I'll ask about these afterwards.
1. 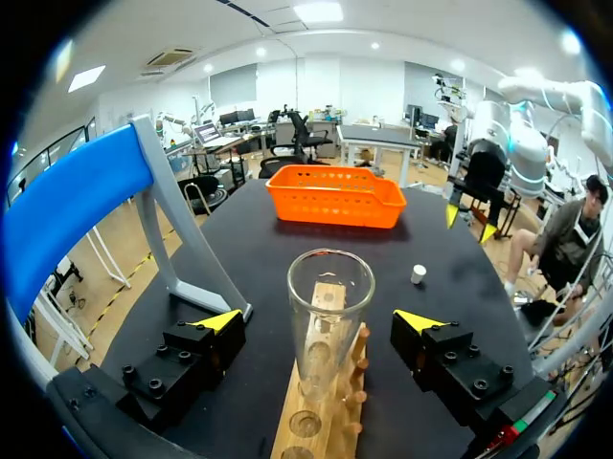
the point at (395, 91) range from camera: 146.4 inches
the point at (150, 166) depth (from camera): 5.2 inches
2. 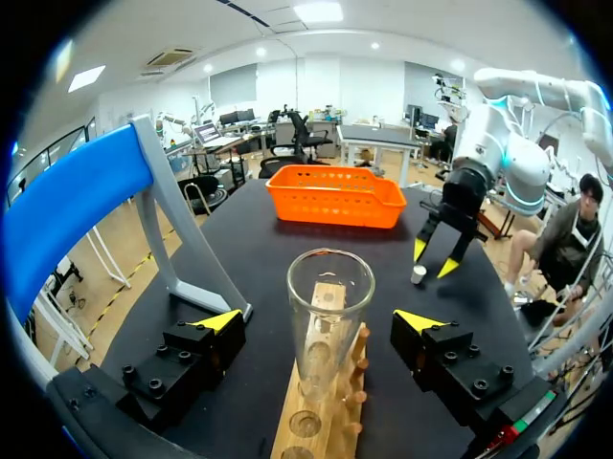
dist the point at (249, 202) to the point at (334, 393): 19.6 inches
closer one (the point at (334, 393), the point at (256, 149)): The point at (334, 393)
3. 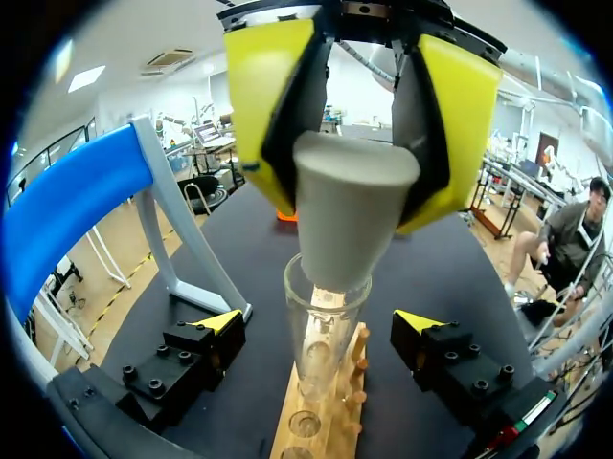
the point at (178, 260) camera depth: 13.6 inches
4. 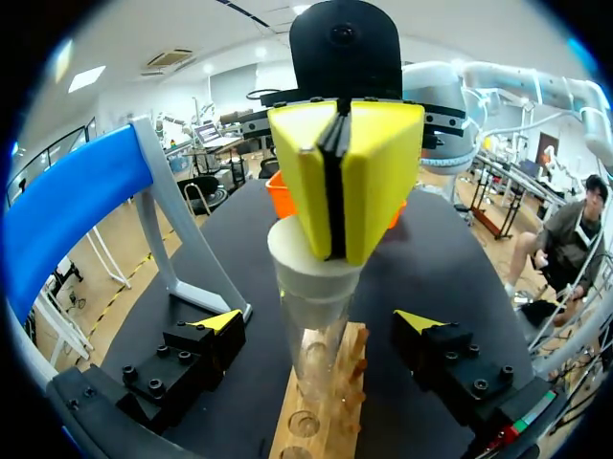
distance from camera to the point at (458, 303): 10.3 inches
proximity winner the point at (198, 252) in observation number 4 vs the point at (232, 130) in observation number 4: The point at (198, 252) in observation number 4
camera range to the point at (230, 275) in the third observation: 12.6 inches
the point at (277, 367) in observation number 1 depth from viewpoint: 8.0 inches
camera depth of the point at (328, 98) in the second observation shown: 157.9 inches
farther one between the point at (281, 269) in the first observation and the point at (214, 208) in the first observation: The point at (214, 208) in the first observation
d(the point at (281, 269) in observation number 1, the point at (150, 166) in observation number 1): 10.0 inches
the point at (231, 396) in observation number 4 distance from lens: 6.5 inches
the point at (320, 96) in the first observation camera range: 157.1 inches
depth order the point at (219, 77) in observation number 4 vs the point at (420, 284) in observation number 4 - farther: The point at (219, 77) in observation number 4
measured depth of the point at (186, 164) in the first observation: 151.0 inches
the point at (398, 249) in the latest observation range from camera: 14.7 inches
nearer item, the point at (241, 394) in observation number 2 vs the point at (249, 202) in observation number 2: The point at (241, 394) in observation number 2
